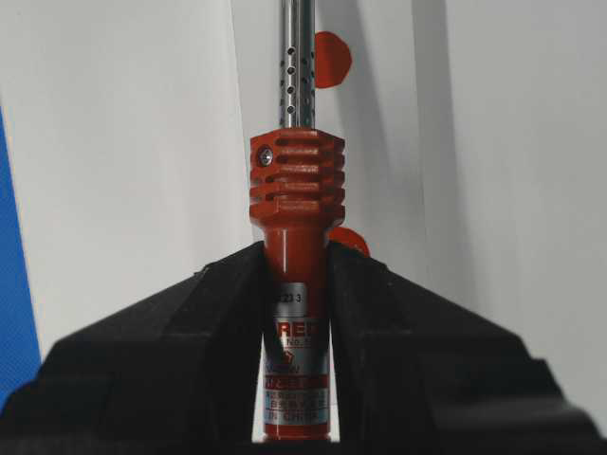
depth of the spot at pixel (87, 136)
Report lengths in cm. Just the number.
21.7
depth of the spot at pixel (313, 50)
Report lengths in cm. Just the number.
15.7
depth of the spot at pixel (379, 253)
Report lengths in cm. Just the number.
19.3
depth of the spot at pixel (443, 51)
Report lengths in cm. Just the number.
20.2
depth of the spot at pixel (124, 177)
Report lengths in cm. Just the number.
21.8
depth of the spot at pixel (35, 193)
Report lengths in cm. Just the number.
22.2
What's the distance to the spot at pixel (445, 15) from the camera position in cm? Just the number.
20.0
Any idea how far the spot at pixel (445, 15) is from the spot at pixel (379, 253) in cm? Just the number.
8.1
